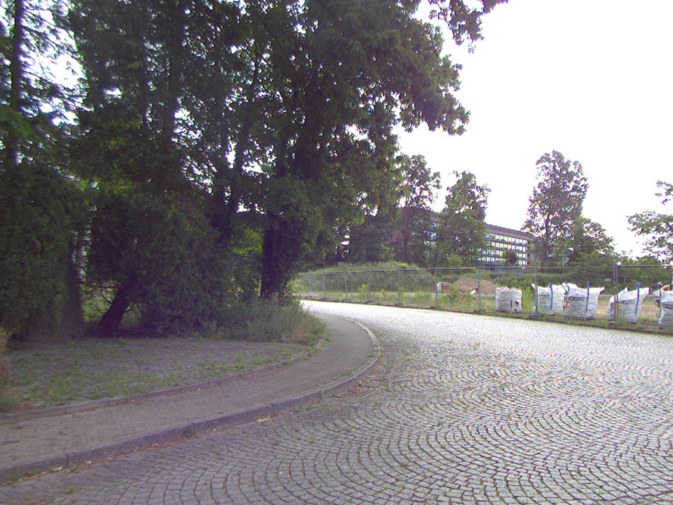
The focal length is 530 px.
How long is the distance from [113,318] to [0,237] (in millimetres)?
4354

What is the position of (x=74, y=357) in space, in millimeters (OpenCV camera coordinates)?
(-4246, 1638, 8605)

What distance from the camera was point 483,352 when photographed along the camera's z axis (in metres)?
10.9

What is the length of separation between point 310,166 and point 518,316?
9.64m

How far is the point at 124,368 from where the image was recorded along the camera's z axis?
7.98 metres

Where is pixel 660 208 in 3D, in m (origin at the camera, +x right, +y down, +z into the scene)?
(48.21, -6.16, 78.82)

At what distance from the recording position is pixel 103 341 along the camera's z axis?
34.3 ft

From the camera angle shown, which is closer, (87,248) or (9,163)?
(9,163)

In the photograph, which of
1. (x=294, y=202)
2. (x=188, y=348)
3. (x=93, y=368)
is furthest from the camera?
(x=294, y=202)

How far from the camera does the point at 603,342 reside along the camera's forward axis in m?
12.4

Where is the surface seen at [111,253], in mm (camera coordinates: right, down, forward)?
(-5310, 19, 12647)

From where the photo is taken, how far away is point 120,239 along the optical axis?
11.7m

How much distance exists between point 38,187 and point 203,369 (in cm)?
467

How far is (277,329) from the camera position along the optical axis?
12708mm

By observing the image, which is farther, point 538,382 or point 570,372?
point 570,372

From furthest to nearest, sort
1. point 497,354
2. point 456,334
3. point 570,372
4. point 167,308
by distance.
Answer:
1. point 456,334
2. point 167,308
3. point 497,354
4. point 570,372

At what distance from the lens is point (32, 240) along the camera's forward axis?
955cm

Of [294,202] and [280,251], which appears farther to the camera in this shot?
[280,251]

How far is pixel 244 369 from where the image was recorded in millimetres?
8195

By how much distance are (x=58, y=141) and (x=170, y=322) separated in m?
4.45

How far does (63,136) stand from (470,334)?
10606mm

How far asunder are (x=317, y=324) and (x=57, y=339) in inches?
256

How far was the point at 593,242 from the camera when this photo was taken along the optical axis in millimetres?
78302
